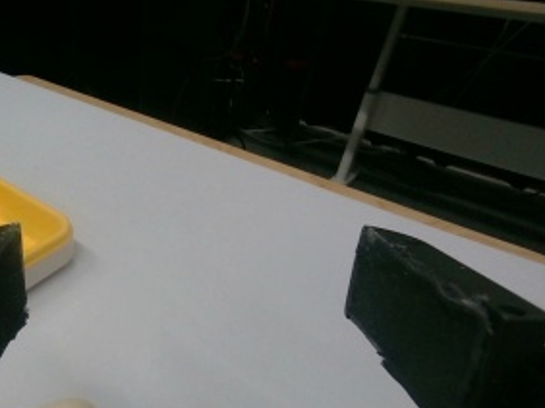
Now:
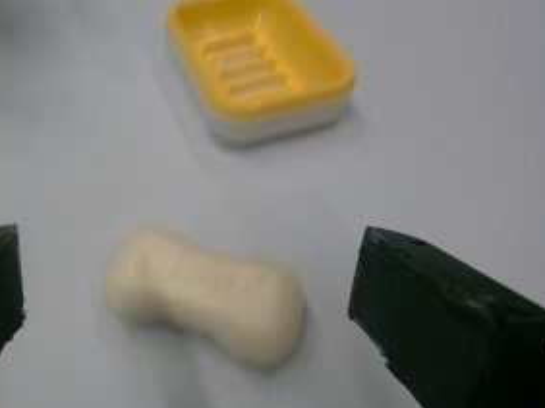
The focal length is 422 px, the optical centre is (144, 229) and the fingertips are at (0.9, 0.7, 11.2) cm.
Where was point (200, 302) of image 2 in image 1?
out of view
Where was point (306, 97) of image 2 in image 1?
[39, 250]
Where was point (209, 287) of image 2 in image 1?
out of view
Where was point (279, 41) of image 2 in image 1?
[2, 215]
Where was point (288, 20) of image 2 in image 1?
[2, 197]
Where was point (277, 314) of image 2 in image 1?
out of view
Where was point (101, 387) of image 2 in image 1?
out of view
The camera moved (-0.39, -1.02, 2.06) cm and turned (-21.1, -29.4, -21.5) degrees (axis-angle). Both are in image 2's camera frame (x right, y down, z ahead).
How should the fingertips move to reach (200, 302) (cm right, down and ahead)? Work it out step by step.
In image 1: out of view, so can't triangulate
Estimated depth ≈ 18.6 cm
Right of the camera = (x - centre x) · depth / focal length = (200 - 144) · 18.6 / 422 = 2.5 cm
Down from the camera = (y - centre y) · depth / focal length = (302 - 229) · 18.6 / 422 = 3.2 cm
From the fingertips = (right, down, depth) - fingertips = (2.5, 3.2, 18.6) - (0.9, 0.7, 11.2) = (1.6, 2.5, 7.4) cm
Between the fingers? no
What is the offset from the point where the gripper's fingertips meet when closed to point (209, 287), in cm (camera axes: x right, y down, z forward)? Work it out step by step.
In image 1: out of view, so can't triangulate
Estimated depth ≈ 18.8 cm
Right of the camera = (x - centre x) · depth / focal length = (209 - 144) · 18.8 / 422 = 2.9 cm
Down from the camera = (y - centre y) · depth / focal length = (287 - 229) · 18.8 / 422 = 2.6 cm
From the fingertips = (right, down, depth) - fingertips = (2.9, 2.6, 18.8) - (0.9, 0.7, 11.2) = (2.0, 1.9, 7.6) cm
Between the fingers? no
